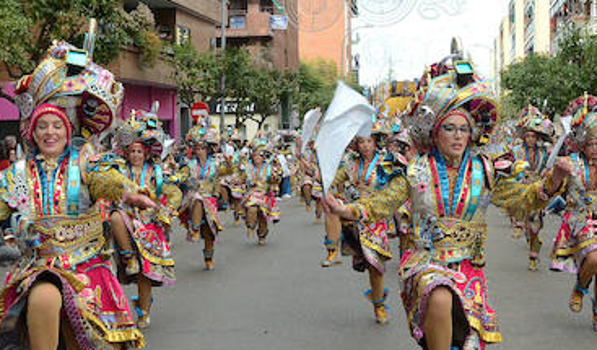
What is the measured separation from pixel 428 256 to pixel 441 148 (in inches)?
24.1

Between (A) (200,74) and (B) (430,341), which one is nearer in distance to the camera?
(B) (430,341)

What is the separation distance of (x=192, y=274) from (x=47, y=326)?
8.67m

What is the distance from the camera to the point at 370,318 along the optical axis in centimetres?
987

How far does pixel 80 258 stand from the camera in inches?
195

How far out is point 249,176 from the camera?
789 inches

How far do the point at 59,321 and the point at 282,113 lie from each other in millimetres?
61551

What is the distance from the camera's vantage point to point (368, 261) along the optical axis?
30.6 ft

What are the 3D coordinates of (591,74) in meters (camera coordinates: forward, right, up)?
(25.43, 7.25, 2.50)

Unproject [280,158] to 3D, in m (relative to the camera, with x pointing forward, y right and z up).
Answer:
(24.81, -0.45, 0.40)

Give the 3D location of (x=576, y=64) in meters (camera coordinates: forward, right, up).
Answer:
(30.06, 8.15, 3.24)

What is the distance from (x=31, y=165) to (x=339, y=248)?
28.2 ft

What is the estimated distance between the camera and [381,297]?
978 cm

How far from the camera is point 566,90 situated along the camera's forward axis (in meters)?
35.4

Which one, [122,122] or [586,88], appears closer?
[122,122]

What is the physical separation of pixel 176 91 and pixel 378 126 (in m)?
27.9

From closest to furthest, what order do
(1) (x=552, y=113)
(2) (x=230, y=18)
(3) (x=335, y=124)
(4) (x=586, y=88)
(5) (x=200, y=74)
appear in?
(3) (x=335, y=124)
(4) (x=586, y=88)
(5) (x=200, y=74)
(1) (x=552, y=113)
(2) (x=230, y=18)

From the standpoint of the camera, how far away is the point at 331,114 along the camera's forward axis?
22.2 ft

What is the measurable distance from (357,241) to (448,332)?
427 centimetres

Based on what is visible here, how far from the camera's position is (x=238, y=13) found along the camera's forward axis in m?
61.3

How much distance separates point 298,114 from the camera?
66128 millimetres

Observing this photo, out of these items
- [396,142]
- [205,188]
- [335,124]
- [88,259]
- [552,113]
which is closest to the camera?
[88,259]

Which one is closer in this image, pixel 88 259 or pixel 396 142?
pixel 88 259
